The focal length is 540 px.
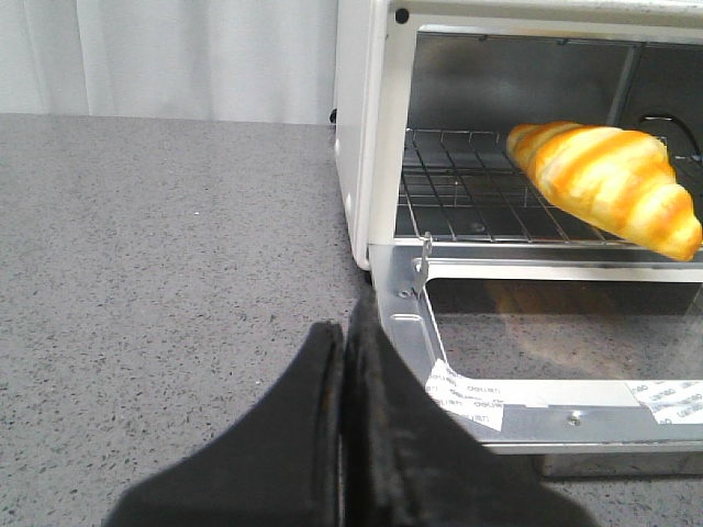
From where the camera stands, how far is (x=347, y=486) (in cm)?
8.9

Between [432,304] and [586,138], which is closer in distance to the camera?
[586,138]

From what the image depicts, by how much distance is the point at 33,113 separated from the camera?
0.692 meters

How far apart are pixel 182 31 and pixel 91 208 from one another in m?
0.287

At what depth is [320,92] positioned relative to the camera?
2.342 feet

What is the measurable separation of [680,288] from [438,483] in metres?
0.434

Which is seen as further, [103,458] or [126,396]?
[126,396]

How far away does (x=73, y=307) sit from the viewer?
359mm

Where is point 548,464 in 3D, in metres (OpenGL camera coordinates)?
(0.094, -0.108, -0.260)

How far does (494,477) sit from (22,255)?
437mm

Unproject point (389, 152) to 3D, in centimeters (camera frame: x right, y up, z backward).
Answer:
(2.3, 5.5, -33.7)

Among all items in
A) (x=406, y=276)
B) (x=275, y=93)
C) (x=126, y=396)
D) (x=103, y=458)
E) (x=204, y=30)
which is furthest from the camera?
(x=275, y=93)

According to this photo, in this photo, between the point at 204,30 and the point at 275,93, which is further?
the point at 275,93

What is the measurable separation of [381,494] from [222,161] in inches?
22.12

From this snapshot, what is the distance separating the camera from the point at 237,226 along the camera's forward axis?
46.7 cm

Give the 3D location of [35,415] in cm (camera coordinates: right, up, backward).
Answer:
(-16.3, -9.1, -28.0)

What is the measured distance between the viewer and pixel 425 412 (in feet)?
0.265

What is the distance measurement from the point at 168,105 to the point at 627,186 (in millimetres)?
571

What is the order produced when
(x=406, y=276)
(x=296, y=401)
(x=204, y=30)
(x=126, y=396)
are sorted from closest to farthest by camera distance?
1. (x=296, y=401)
2. (x=126, y=396)
3. (x=406, y=276)
4. (x=204, y=30)

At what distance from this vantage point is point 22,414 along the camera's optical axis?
280mm

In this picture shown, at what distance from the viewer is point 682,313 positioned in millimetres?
391

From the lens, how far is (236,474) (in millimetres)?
62

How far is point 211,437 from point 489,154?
0.402m
